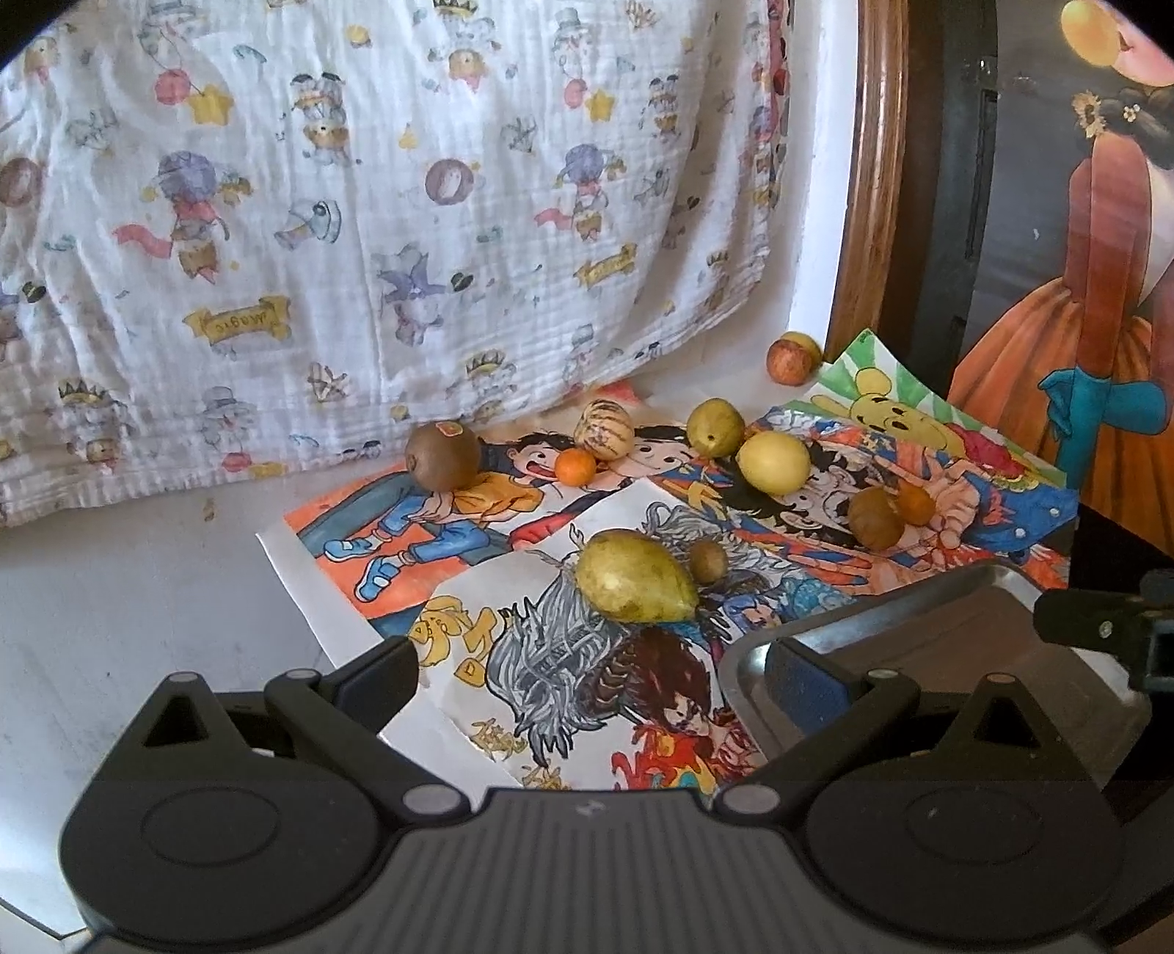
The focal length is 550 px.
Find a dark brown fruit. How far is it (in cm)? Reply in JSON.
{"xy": [442, 455], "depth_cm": 40.4}
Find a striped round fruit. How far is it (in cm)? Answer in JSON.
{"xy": [605, 432], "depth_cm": 46.1}
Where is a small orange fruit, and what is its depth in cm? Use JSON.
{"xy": [572, 465], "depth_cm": 43.9}
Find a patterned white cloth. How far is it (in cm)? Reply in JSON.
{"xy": [287, 233], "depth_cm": 27.4}
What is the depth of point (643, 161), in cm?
41.2
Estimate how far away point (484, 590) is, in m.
0.326
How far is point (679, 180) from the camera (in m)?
0.457
